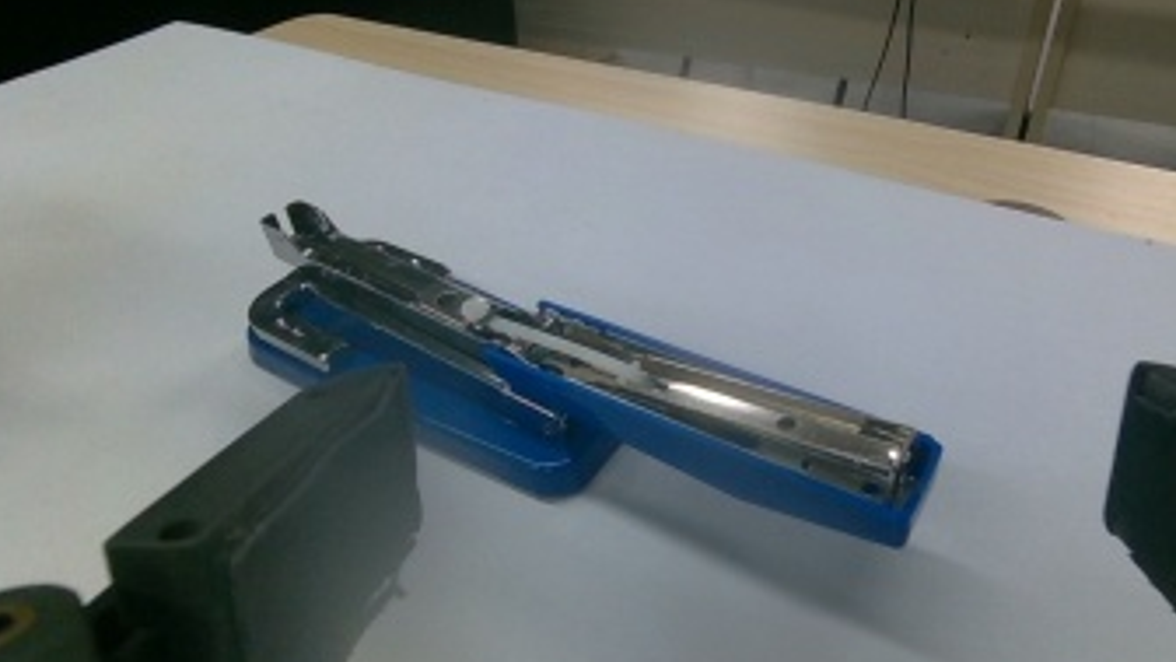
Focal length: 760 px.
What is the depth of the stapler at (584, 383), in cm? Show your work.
Actual span ≈ 4.8 cm
Edges: (542, 496), (607, 322)
Span in the image = √((607 − 542)² + (496 − 322)²) = 186 px
Distance from the camera = focal length × actual span ÷ span in the image = 760 × 4.8 ÷ 186 = 19.6 cm
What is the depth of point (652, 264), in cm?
27.6
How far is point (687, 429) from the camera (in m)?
0.172
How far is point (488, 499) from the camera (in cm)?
19.9
